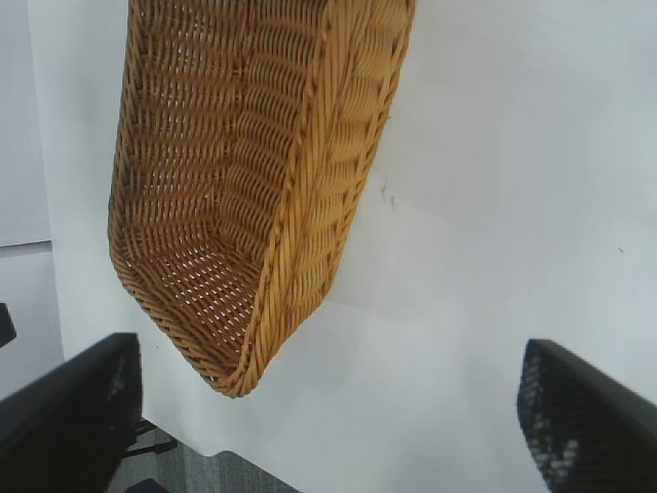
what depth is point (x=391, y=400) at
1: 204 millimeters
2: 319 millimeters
2
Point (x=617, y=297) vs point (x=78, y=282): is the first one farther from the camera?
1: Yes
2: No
2
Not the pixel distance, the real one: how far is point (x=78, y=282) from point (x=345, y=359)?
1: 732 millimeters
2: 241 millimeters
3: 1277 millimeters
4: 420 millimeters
4
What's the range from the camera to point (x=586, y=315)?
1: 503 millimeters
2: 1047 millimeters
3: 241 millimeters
3
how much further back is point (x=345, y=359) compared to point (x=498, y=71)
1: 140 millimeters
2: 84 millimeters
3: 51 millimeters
2
